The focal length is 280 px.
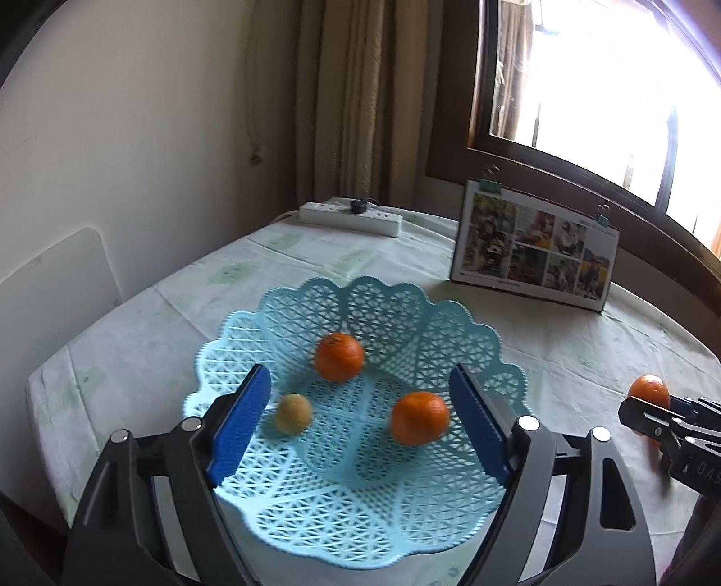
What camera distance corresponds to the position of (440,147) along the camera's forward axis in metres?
0.722

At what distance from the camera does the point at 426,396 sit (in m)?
0.171

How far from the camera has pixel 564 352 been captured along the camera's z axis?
25.7cm

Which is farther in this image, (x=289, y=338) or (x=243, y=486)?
(x=289, y=338)

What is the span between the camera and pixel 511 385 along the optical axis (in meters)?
0.160

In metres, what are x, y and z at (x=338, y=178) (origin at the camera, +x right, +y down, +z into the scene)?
(-0.057, -0.343, 0.766)

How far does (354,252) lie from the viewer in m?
0.407

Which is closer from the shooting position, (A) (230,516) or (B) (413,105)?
(A) (230,516)

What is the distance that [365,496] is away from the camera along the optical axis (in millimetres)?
137

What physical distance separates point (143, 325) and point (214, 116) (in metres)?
0.565

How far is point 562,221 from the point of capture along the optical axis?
311 millimetres

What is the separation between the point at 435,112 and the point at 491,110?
8.16 inches

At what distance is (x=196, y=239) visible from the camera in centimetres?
62.1

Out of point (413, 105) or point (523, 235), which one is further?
point (413, 105)

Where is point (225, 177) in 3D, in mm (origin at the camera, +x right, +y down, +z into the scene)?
(-351, -312, 628)

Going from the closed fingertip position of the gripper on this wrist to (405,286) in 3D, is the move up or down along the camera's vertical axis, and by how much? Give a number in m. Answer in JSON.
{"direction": "up", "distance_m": 0.042}

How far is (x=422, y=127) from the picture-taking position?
712 mm

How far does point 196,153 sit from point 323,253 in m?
0.461

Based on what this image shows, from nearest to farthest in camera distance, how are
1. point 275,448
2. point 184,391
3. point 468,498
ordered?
point 468,498, point 275,448, point 184,391

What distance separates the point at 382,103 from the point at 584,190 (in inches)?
24.26

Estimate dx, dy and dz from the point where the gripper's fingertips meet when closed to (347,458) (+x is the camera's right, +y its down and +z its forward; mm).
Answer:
(-7, 74, 31)

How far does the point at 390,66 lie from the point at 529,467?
0.832 m

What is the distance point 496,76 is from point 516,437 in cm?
100.3

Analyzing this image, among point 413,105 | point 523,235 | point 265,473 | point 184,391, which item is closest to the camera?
point 265,473

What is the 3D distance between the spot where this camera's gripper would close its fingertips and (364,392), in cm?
8.7

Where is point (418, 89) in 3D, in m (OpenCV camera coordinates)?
(0.164, -0.558, 0.589)

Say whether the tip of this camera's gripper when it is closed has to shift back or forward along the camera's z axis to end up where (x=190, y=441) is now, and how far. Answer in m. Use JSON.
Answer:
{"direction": "back", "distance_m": 0.070}
